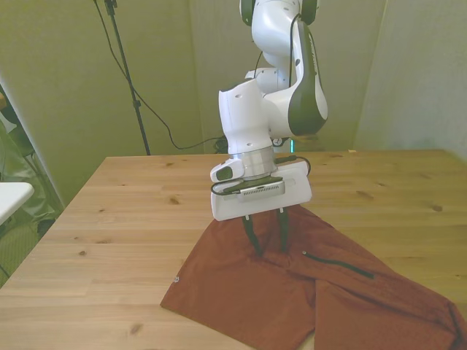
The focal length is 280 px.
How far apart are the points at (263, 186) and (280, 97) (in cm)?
17.6
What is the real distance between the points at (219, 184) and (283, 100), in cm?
20.3
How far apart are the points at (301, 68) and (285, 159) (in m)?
0.180
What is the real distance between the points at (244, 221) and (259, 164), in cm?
12.8
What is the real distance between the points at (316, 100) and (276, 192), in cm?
18.6
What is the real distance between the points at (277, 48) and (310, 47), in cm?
8.7
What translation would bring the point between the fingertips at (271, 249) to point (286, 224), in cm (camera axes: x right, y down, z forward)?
2.8, -5.6, -2.2
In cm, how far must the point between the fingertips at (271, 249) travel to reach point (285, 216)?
8.3
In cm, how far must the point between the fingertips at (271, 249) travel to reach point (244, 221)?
8.8
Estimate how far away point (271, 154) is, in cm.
53.5
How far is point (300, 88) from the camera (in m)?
0.532
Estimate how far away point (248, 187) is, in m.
0.556
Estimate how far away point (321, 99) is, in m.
0.529
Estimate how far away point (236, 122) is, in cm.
50.7
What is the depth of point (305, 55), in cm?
56.0
